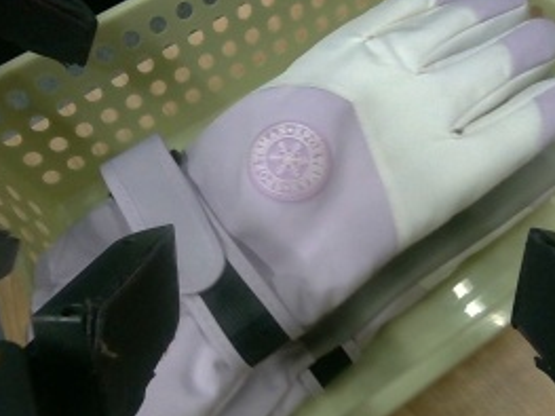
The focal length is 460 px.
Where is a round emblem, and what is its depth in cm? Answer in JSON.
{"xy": [290, 153], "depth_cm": 16.6}
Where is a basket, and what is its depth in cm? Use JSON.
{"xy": [11, 142], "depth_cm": 22.3}
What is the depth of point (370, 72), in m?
0.177
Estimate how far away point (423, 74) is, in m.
0.175
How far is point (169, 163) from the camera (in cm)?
17.2
